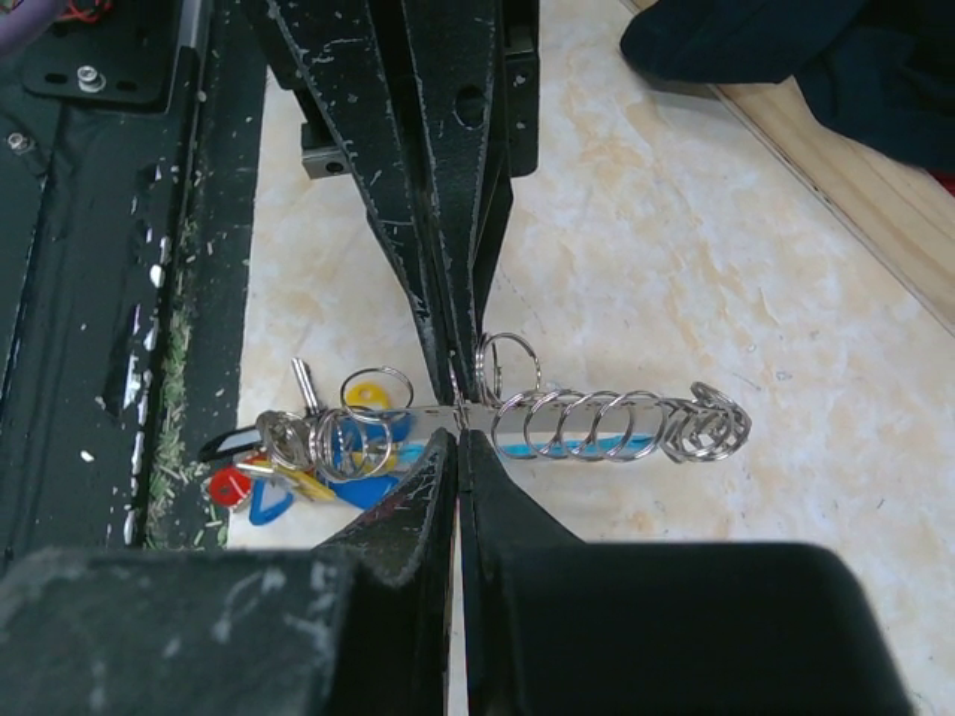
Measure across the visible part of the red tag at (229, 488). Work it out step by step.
Actual size: about 1.7 cm
Opposite edges: (215, 474), (242, 501)
Size in pixels = sqrt((242 - 215)^2 + (501 - 474)^2) = 38 px
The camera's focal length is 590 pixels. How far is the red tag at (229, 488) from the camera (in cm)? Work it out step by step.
Distance from the camera = focal length * actual size / size in pixels = 590 * 1.7 / 38 = 26.4 cm
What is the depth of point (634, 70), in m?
0.40
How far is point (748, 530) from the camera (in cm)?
31.9
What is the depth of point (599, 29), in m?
0.40
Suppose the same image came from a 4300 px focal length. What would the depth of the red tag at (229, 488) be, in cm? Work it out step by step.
Distance from the camera = focal length * actual size / size in pixels = 4300 * 1.7 / 38 = 192.4 cm
